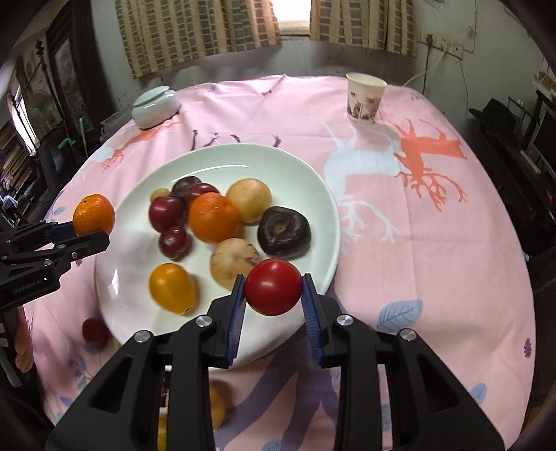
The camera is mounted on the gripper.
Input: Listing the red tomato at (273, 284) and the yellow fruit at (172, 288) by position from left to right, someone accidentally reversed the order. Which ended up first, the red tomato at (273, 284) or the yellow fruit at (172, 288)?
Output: the red tomato
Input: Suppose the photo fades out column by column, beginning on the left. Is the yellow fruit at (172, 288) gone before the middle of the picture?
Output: yes
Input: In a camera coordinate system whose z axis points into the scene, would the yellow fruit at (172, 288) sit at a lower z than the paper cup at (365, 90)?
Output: yes
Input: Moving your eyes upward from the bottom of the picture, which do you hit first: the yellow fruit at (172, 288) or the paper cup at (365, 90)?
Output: the yellow fruit
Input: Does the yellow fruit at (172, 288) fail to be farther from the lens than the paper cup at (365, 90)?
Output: yes
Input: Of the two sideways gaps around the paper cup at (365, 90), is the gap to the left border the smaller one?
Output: no
